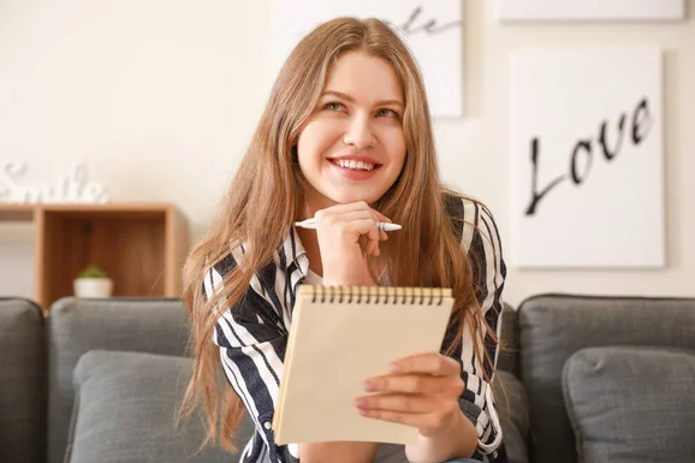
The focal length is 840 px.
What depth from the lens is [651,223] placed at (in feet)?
8.50

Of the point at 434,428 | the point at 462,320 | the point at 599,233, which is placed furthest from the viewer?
the point at 599,233

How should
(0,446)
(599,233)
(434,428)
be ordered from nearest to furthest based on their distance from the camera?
(434,428) < (0,446) < (599,233)

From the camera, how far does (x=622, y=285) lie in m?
2.60

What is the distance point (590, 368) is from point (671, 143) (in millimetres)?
1230

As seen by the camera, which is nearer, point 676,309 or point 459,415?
point 459,415

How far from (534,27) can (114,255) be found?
4.91 feet

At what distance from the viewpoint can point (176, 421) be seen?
1.58 m

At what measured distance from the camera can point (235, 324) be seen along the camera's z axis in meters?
1.25

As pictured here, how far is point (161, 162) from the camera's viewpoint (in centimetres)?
262

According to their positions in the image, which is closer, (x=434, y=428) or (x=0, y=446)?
(x=434, y=428)

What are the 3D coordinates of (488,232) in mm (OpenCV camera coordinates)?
(232, 2, 1376)

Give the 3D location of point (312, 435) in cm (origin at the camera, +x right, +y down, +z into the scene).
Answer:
(-4, 23, 93)

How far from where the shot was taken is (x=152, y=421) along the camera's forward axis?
5.20 ft

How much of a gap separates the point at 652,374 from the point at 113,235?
5.40 feet

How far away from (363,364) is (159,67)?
6.50ft

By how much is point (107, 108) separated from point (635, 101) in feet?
5.42

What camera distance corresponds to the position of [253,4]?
8.77 ft

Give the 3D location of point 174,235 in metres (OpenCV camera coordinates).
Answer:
(-0.48, 0.01, 2.34)

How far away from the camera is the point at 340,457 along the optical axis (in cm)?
116

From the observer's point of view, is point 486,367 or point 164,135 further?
point 164,135

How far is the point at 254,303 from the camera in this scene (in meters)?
1.28

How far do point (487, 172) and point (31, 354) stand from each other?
1469mm
